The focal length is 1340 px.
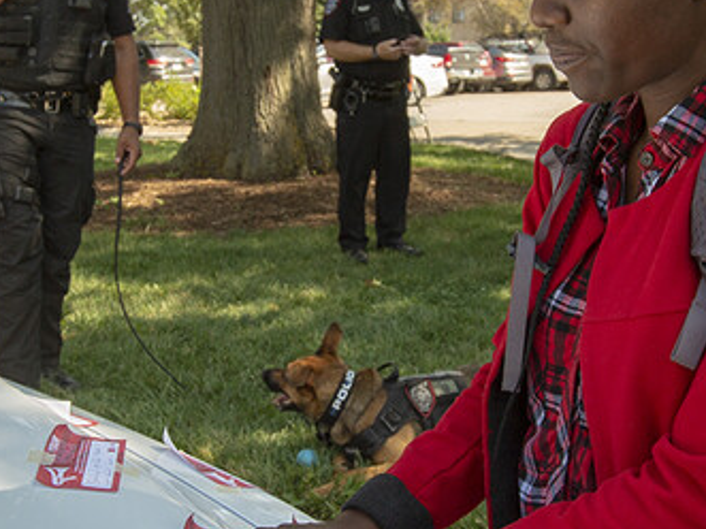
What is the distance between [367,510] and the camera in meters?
1.82

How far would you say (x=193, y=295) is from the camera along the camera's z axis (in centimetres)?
800

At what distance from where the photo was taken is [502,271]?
852cm

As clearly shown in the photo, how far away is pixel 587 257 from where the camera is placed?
1636mm

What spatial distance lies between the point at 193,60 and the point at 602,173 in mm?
37018

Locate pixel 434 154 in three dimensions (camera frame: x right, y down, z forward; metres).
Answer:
(0.94, -1.26, 15.87)

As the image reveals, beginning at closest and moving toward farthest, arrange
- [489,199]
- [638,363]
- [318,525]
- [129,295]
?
[638,363] < [318,525] < [129,295] < [489,199]

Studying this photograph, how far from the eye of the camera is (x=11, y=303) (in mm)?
5772

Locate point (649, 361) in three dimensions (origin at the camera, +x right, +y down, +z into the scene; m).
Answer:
(0.31, 0.10, 1.39)

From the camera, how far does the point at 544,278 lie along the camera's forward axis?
1673 millimetres

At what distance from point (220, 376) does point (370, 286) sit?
2.14m

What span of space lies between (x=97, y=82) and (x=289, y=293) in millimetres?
2276

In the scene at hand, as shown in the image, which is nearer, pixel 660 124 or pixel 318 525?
pixel 660 124

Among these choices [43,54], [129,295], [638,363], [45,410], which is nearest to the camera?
[638,363]

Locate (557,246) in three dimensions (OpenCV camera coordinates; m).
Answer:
(0.25, -0.02, 1.68)

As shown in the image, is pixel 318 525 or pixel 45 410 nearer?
pixel 318 525

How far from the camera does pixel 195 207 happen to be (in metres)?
11.6

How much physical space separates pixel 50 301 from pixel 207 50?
7703mm

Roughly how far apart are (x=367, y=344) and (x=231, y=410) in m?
1.31

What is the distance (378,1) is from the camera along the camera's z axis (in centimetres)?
951

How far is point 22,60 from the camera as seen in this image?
5873 mm

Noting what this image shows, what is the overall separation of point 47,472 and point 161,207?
32.1ft
